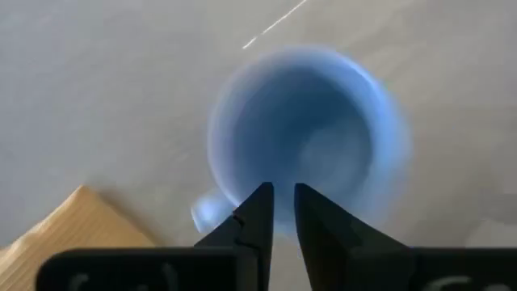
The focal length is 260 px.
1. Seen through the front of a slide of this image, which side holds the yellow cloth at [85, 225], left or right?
left
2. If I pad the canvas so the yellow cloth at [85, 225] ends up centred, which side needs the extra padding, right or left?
left
